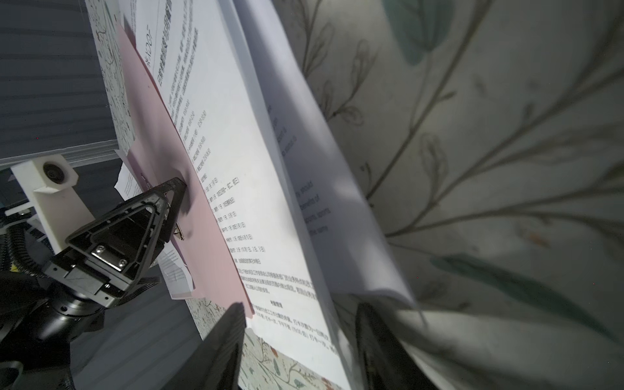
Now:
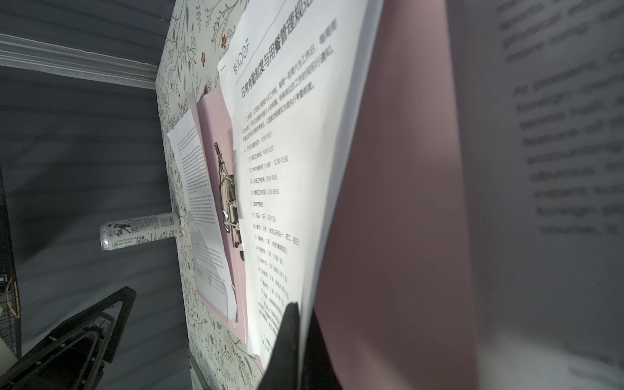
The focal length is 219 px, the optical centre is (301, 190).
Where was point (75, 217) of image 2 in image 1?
hidden
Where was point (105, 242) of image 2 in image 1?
hidden
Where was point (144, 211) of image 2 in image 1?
hidden
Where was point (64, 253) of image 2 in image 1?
hidden
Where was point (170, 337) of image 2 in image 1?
[189, 345]
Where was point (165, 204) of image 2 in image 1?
hidden
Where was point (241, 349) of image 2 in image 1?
[206, 303]
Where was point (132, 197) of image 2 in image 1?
hidden
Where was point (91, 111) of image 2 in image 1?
[79, 190]
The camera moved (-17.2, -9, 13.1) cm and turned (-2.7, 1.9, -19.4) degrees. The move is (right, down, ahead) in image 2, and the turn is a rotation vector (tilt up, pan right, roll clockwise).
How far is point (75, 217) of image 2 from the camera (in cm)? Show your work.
Match in image 1: hidden, so can't triangulate
Depth ≈ 52.1 cm
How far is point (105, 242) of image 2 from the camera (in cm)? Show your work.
Match in image 1: hidden, so can't triangulate
Depth ≈ 44.3 cm
